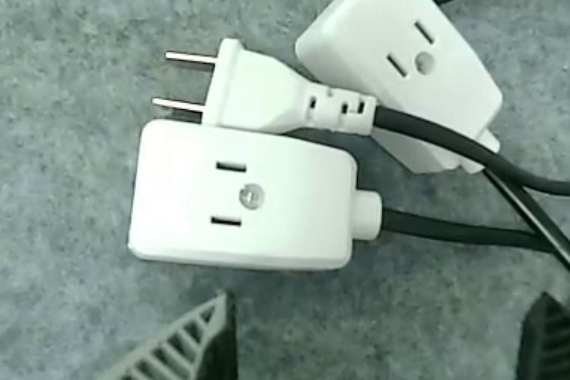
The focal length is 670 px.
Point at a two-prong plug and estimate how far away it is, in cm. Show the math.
Position in the image: (258, 94)
Opposite edges: (260, 131), (271, 58)
Span in pixels = sqrt((271 - 260)^2 + (131 - 58)^2) = 74 px
True span ≈ 1.8 cm
Depth = focal length * true span / span in pixels = 670 * 1.8 / 74 = 16.3 cm
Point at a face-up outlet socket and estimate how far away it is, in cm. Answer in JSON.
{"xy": [243, 198], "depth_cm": 15.1}
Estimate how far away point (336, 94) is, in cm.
15.6
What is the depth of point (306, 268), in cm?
15.4
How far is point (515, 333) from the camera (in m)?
0.177
